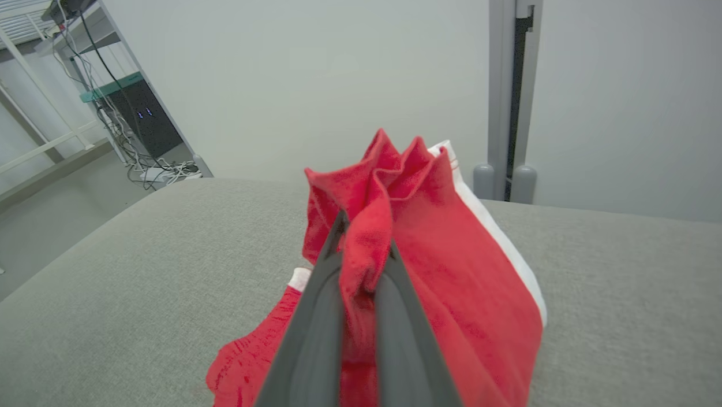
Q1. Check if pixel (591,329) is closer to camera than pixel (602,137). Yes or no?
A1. Yes.

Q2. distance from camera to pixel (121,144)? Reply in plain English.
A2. Estimated at 158.3 centimeters.

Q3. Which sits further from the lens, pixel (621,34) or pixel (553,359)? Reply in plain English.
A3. Pixel (621,34), by depth.

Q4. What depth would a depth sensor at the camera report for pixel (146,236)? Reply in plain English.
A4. Around 40.7 centimeters.

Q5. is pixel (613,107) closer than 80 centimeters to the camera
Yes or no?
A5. Yes.

